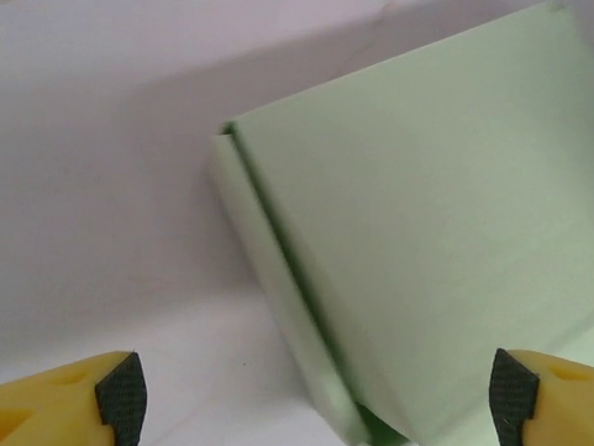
**Question:** Find the depth of point <510, 240>.
(A) 14 centimetres
(B) 42 centimetres
(C) 25 centimetres
(D) 8 centimetres
**Answer:** A

**Question:** Which is nearer to the camera, would you say: point <9, 206> or point <345, 313>?
(A) point <345, 313>
(B) point <9, 206>
**Answer:** A

**Question:** I'd like the distance from the camera to point <435, 433>.
(A) 8 centimetres
(B) 20 centimetres
(C) 13 centimetres
**Answer:** C

**Question:** From the viewpoint of this shot, is point <287, 153> under 29 centimetres away?
(A) No
(B) Yes
**Answer:** B

**Question:** Give the 3D distance separating point <287, 87> and point <345, 313>.
(A) 10 centimetres
(B) 5 centimetres
**Answer:** A

**Question:** At what distance from the camera does point <289, 147> appear?
(A) 62 centimetres
(B) 30 centimetres
(C) 7 centimetres
(D) 14 centimetres
**Answer:** D

